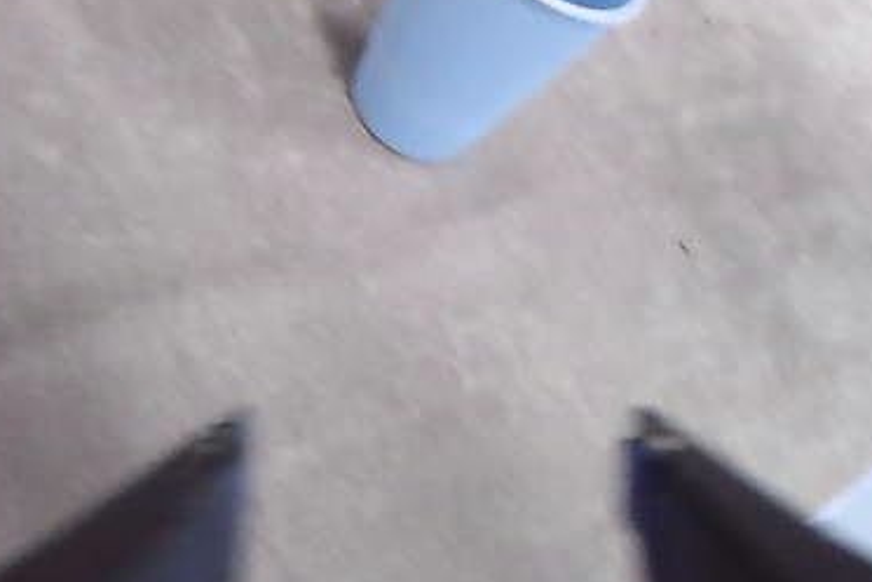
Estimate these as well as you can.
In this picture, how far from the camera is the cup at column 444, row 88?

40 cm

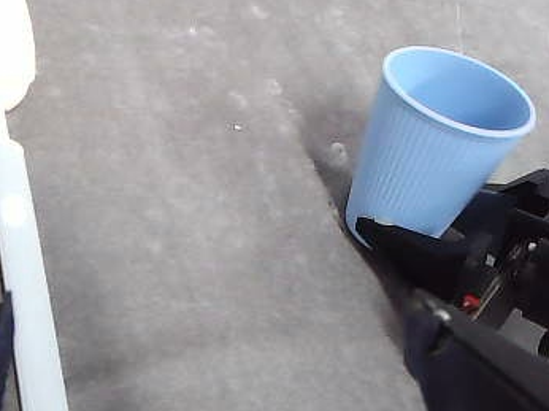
In this picture, how far from the camera is the cup at column 470, row 100?

41 cm

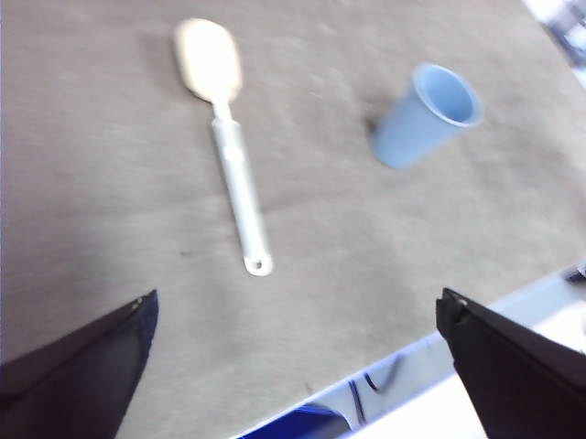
In this picture, how far from the camera is the grey handle at column 233, row 155?

41 cm

